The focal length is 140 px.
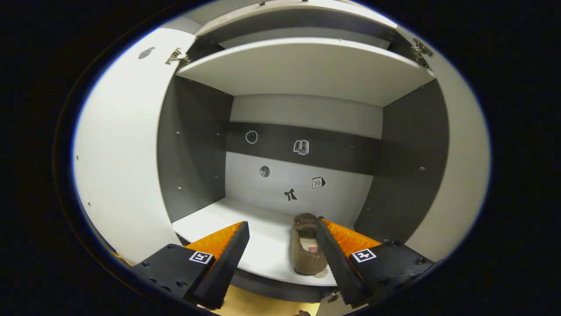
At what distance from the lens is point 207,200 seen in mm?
415

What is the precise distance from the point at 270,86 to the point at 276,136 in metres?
0.176

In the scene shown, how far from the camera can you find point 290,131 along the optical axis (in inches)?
16.22

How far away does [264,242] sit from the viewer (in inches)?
11.99

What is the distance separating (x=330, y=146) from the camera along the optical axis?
38.3cm

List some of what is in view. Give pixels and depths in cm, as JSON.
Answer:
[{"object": "shelf", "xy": [263, 245], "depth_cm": 28.8}]

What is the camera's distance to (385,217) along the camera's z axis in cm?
21.6

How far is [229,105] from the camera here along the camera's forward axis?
440mm

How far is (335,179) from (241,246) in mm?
346

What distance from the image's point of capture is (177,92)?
0.226 metres

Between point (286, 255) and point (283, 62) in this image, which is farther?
point (286, 255)

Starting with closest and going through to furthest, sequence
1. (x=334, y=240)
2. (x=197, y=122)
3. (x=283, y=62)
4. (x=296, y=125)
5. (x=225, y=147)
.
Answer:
(x=334, y=240), (x=283, y=62), (x=197, y=122), (x=296, y=125), (x=225, y=147)

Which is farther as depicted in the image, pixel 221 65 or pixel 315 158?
pixel 315 158

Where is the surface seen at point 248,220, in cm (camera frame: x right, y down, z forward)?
(-10.4, 20.7, 39.5)

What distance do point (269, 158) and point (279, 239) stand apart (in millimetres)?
279

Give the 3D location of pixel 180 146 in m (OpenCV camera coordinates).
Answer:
(-0.260, -0.044, 0.287)

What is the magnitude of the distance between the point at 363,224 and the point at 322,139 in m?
0.310

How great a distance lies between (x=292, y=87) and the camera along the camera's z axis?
0.339 m
